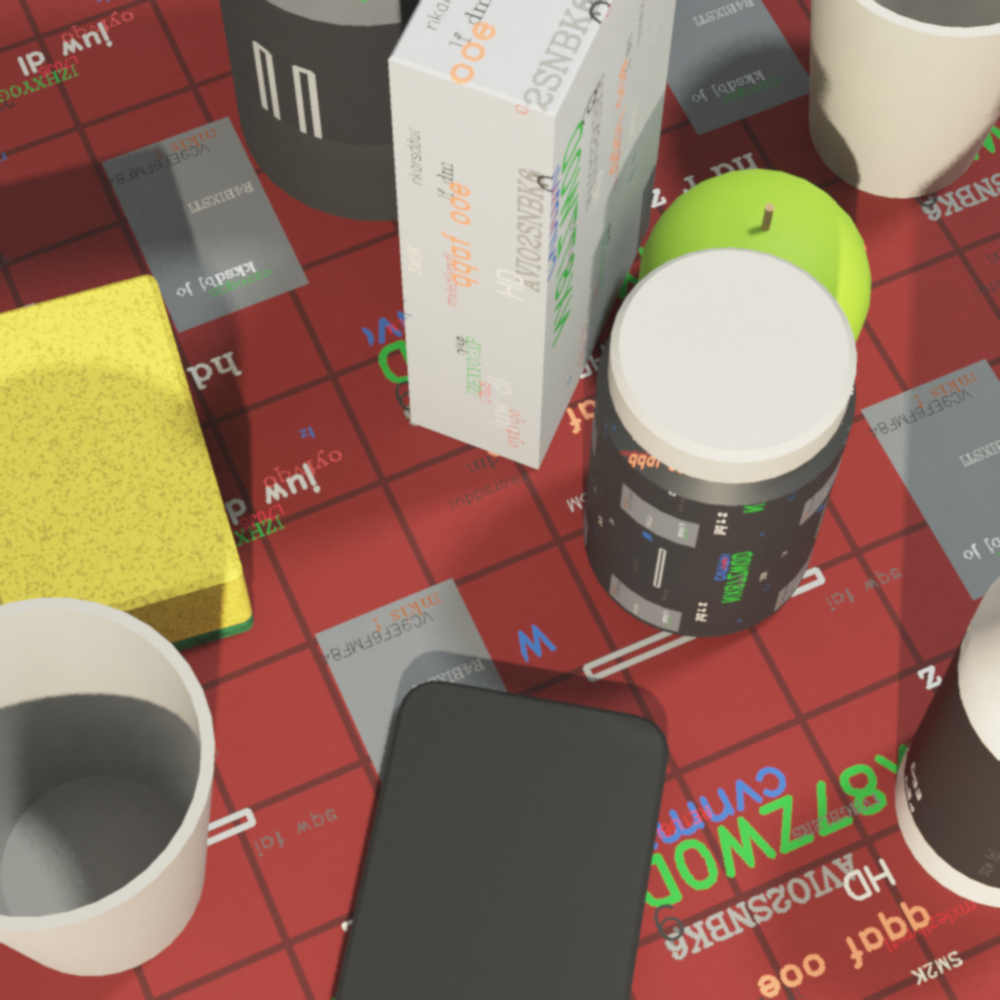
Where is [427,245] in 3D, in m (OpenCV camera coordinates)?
(-0.018, -0.064, 0.565)

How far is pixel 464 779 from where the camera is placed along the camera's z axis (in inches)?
23.66

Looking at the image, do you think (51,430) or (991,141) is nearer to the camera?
(51,430)

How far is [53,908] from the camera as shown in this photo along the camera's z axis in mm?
589

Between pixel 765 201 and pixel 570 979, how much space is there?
216mm

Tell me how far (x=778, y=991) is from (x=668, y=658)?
96mm

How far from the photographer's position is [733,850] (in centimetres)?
60.1

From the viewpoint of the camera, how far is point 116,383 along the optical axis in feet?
2.028

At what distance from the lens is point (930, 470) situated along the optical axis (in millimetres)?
651

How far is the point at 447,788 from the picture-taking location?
1.968 ft

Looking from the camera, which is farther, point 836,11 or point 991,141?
point 991,141

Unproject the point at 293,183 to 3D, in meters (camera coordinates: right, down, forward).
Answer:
(-0.062, -0.095, 0.682)

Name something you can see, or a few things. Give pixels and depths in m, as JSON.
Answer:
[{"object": "cup", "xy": [98, 786], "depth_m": 0.604}, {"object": "jar", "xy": [716, 439], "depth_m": 0.531}]

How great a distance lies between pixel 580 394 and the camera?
2.169ft

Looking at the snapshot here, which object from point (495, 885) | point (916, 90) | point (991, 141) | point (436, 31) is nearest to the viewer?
point (436, 31)

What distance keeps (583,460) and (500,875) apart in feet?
0.420

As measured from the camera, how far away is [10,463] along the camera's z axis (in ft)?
1.993

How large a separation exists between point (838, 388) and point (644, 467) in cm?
5.0
